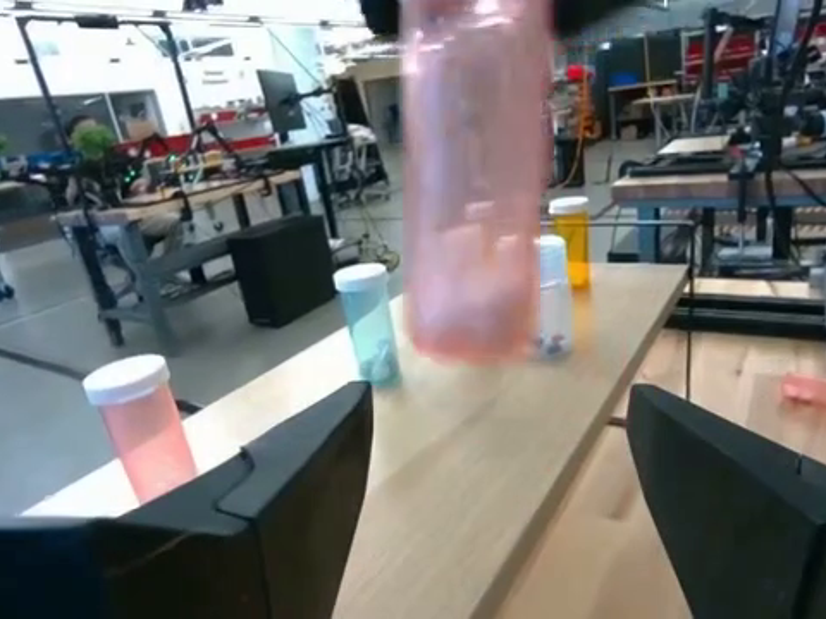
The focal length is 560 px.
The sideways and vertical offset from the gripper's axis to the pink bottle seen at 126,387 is 0.127 m left and 0.034 m down.
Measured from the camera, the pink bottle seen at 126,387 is 0.192 m away.
